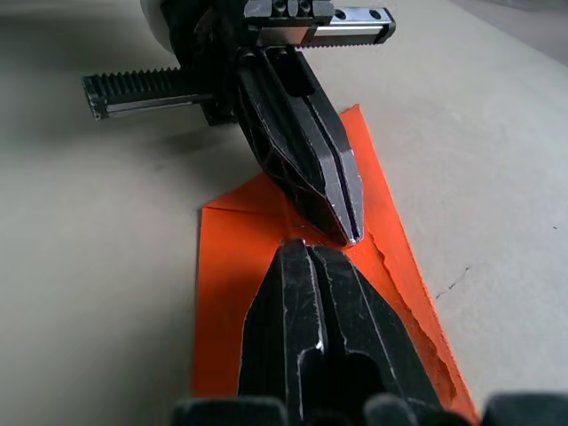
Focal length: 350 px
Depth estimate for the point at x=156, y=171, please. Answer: 13.8 cm
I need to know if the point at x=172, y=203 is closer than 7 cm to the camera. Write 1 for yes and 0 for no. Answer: 0
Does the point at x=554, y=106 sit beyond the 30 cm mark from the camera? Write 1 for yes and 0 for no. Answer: 0
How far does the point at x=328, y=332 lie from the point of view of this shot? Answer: 6.2 cm
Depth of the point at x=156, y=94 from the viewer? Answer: 12.1 cm
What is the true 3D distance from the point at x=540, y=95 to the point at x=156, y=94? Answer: 22.2 cm
